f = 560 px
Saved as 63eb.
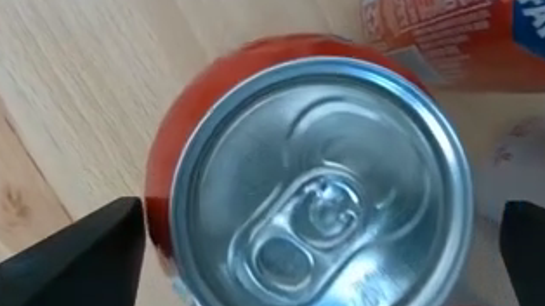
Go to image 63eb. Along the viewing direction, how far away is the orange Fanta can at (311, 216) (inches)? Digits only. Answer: 4.0
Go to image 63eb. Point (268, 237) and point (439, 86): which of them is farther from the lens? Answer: point (439, 86)
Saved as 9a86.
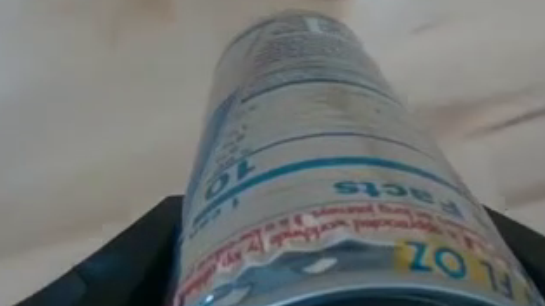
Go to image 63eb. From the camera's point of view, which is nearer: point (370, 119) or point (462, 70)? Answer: point (370, 119)
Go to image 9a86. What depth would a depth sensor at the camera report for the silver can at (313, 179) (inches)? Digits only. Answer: 3.0
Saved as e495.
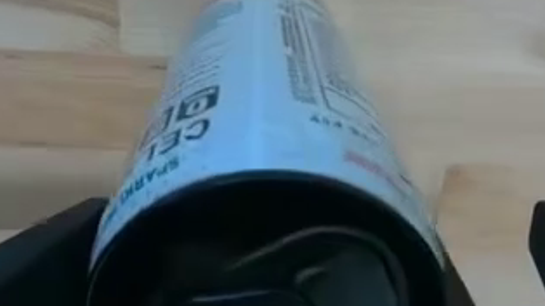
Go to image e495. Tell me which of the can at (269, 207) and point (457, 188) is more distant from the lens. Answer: point (457, 188)
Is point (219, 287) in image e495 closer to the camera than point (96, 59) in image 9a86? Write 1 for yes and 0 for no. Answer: 1
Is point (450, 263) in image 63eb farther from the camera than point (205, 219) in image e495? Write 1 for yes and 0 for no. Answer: 1
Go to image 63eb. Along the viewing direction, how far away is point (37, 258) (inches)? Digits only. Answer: 3.1
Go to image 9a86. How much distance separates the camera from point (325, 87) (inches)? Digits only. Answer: 4.2
